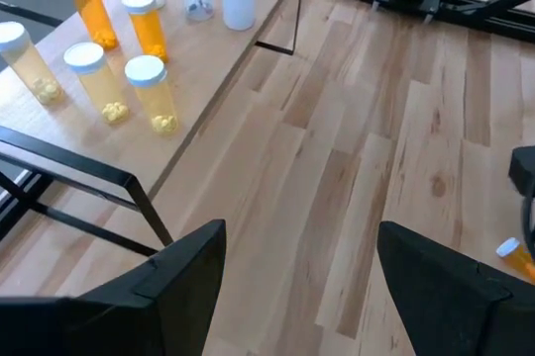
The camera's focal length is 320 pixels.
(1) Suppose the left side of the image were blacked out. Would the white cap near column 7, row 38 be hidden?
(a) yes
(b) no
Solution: a
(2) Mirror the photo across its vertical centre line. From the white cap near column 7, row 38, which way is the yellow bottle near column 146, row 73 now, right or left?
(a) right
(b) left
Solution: b
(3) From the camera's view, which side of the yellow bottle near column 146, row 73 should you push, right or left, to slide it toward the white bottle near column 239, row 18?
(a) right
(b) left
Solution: b
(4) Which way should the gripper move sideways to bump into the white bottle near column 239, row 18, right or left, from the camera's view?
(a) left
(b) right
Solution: a
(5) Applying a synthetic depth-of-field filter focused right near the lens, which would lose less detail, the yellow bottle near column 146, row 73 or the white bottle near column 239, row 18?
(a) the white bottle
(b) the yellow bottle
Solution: b
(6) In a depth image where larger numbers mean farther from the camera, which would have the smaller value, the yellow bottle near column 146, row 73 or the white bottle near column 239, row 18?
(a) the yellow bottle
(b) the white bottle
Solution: a
